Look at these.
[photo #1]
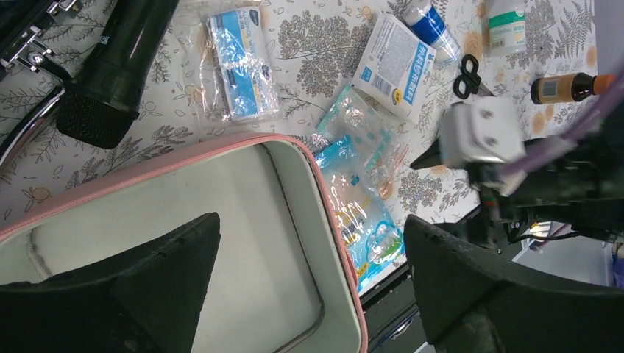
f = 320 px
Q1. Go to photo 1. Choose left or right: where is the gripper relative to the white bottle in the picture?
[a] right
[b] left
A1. [b] left

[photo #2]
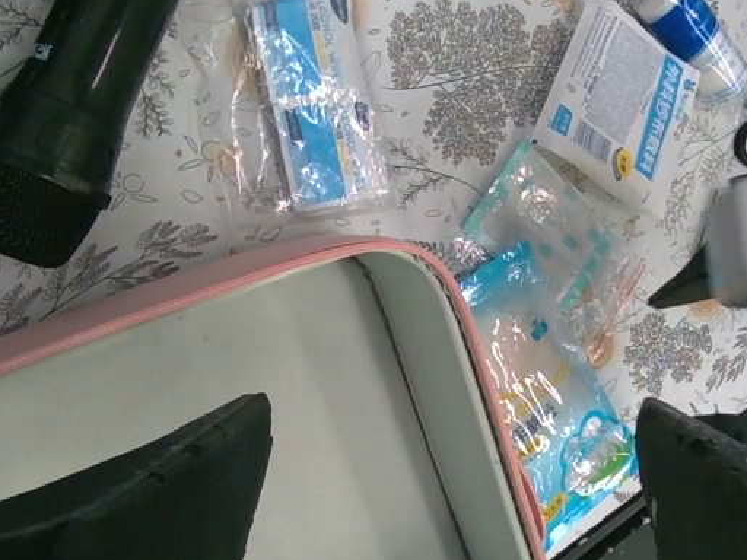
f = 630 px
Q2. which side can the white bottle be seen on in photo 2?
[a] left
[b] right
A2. [b] right

